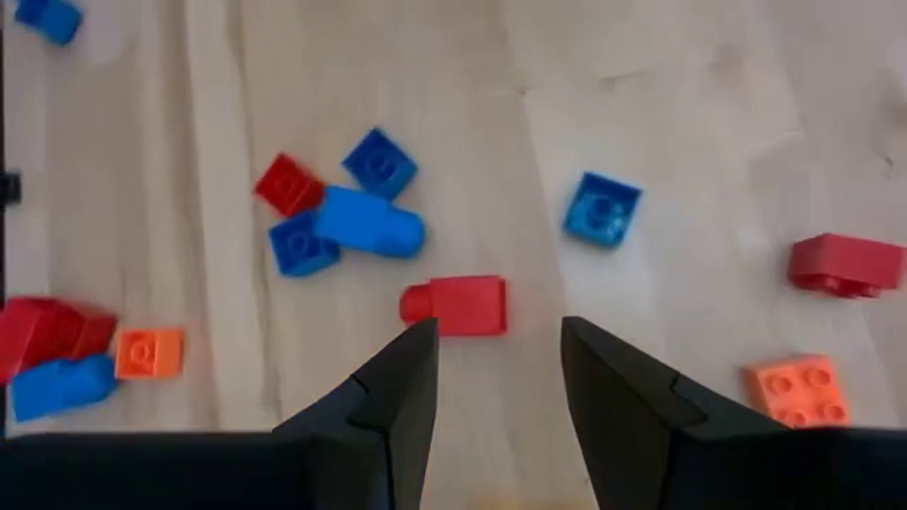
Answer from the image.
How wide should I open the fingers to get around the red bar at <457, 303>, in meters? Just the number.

0.031

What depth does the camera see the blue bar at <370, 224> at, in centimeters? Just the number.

26.0

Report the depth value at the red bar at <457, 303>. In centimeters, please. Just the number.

24.1

